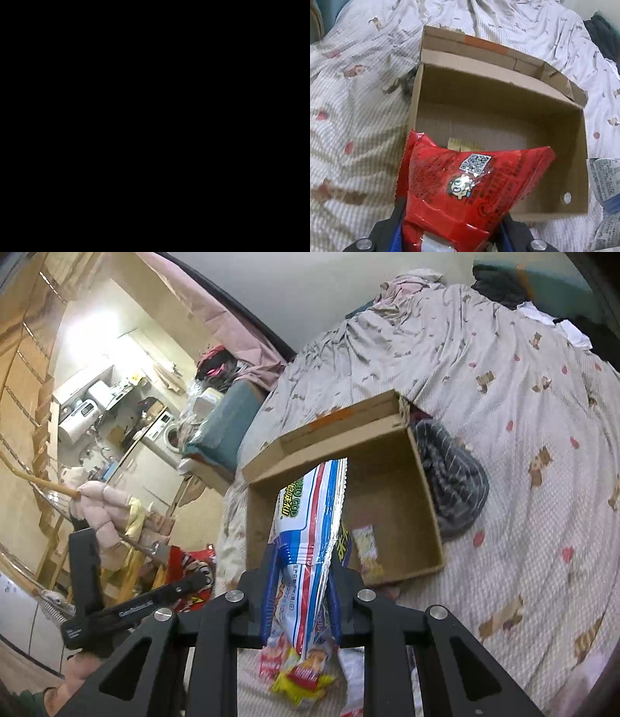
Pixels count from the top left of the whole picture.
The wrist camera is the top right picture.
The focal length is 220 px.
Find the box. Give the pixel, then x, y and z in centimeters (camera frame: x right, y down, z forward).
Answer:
[505,100], at (6.5, -4.1, 34.3)

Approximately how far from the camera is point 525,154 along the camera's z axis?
90 mm

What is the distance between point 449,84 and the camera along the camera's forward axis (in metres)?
0.303

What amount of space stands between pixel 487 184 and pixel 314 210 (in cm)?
26.8

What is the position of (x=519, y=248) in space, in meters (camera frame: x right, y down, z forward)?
(0.022, 0.047, 0.072)

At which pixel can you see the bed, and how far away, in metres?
(320, 121), 0.309 metres

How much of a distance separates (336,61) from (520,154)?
0.443 metres

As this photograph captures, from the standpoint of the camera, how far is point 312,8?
0.322 metres

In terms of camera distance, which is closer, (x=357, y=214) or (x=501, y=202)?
(x=501, y=202)

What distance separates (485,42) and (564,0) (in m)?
1.493

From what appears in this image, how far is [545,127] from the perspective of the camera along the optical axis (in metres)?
0.427

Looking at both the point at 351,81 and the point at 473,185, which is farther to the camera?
the point at 351,81

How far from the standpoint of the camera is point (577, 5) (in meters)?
1.477

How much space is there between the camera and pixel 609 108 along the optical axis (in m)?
0.640

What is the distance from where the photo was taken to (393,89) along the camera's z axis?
39.3 centimetres

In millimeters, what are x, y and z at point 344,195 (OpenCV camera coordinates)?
(-164, 91, 249)

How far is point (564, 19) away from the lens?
1.039 m

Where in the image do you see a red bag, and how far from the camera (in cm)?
(466, 191), 8.8 cm

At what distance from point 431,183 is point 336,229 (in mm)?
225

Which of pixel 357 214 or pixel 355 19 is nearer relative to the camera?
pixel 357 214
